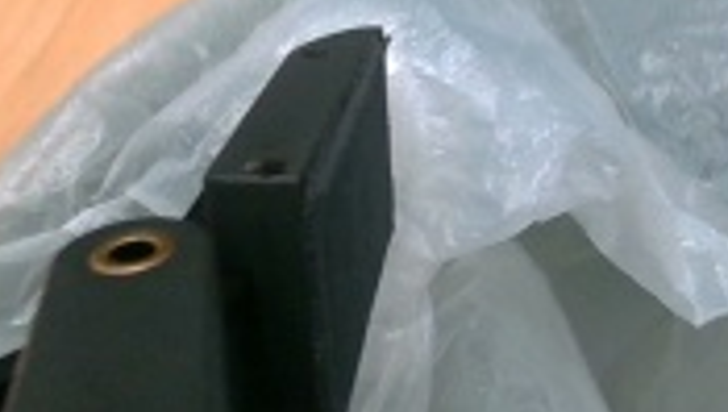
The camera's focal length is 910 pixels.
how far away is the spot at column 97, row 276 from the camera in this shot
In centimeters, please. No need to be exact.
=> It's 8 cm away.
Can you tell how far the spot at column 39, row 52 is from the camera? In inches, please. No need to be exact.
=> Close to 15 in.
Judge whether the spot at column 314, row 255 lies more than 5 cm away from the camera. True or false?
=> true
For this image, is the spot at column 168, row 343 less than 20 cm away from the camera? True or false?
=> true
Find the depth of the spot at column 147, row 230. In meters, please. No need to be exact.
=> Somewhere near 0.08 m.
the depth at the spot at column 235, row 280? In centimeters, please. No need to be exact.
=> About 8 cm from the camera.
